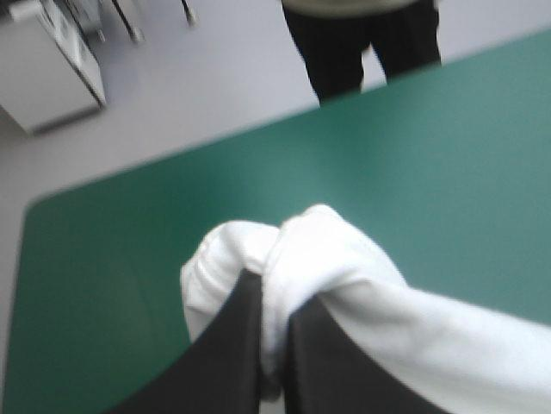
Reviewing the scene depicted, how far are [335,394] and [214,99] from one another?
2245 millimetres

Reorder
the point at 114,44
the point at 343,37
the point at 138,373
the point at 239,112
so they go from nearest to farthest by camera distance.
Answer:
the point at 138,373 → the point at 343,37 → the point at 239,112 → the point at 114,44

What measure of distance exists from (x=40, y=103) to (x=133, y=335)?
80.74 inches

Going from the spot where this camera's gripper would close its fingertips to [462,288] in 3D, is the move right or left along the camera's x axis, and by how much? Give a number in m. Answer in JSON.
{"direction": "right", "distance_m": 0.219}

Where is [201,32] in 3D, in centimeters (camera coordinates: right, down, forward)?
(-44.2, -96.4, 268.8)

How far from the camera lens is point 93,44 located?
286.3cm

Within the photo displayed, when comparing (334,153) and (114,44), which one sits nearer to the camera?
(334,153)

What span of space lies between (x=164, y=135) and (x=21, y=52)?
751 millimetres

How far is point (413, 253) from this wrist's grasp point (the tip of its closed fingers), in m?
0.459

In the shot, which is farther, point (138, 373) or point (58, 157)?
point (58, 157)

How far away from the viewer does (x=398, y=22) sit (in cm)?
98.5

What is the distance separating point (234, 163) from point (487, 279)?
412mm

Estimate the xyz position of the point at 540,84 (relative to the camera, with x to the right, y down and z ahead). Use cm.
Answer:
(42.9, -16.1, 68.9)

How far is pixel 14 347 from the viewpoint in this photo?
1.913 feet

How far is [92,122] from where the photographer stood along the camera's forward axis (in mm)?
2324

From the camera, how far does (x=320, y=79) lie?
116.7 cm

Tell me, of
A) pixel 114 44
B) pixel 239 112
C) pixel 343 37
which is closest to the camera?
pixel 343 37

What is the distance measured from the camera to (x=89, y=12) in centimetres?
288.4

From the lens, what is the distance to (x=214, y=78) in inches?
92.63

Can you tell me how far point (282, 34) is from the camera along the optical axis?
8.139 ft

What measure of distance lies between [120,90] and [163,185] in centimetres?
195.5

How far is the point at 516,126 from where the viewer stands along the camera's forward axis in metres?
0.643

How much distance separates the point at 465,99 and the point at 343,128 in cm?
20.1

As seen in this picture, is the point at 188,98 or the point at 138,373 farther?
the point at 188,98

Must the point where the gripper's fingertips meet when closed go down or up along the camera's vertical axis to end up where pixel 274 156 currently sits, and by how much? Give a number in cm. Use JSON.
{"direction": "up", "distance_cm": 8.1}

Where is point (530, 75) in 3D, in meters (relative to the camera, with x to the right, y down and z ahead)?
(0.425, -0.182, 0.708)

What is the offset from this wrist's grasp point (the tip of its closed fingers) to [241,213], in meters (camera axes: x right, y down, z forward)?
(-0.049, 0.011, 0.529)
